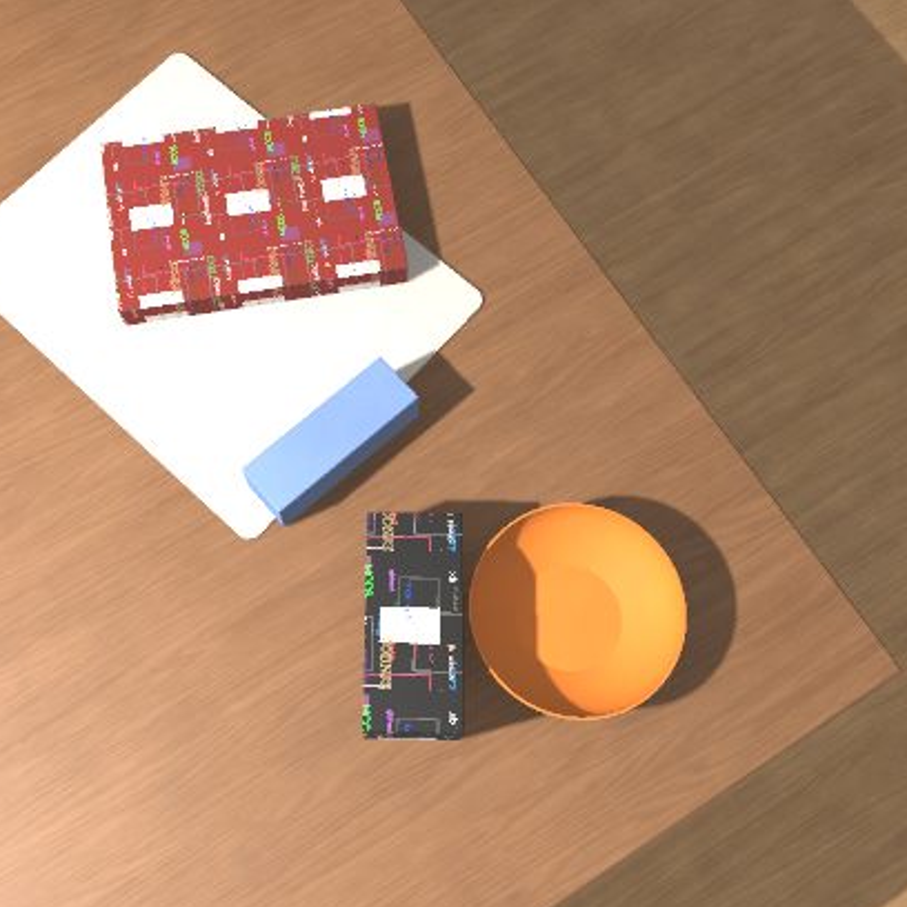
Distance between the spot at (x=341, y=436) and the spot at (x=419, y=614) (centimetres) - 14.3cm
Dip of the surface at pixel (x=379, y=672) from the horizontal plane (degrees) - 0°
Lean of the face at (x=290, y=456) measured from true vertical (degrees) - 90°
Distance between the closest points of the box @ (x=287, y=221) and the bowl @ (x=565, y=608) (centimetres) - 21.6cm
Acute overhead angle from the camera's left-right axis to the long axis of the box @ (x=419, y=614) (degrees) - 90°
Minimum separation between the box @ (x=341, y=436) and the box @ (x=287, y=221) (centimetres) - 7.6cm
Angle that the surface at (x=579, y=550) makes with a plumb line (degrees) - 59°
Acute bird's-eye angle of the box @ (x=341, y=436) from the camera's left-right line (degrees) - 42°
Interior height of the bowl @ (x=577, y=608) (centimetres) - 3.9cm
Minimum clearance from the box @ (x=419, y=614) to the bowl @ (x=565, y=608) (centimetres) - 0.5cm
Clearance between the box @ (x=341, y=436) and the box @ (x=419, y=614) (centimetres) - 4.4cm
